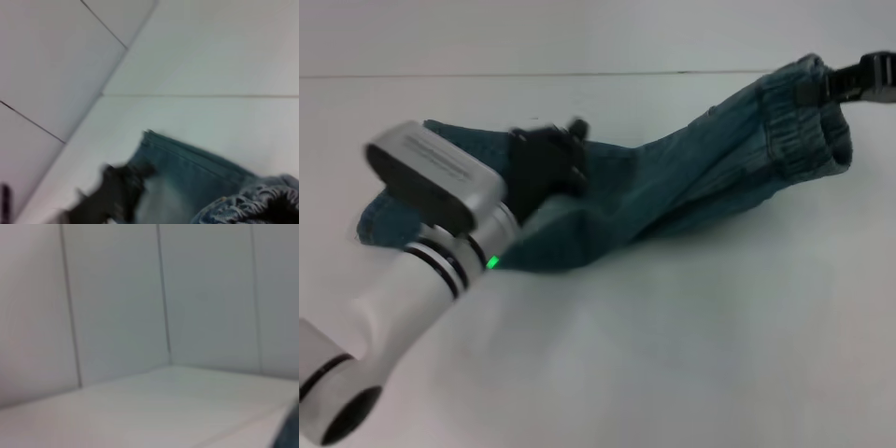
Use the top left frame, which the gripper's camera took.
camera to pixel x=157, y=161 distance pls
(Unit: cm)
56
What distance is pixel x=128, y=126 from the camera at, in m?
0.71
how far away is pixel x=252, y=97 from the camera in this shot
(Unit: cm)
50
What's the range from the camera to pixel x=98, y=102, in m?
0.92
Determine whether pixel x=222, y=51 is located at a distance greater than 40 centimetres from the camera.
yes
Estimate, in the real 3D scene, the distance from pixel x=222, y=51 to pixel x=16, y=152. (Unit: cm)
61
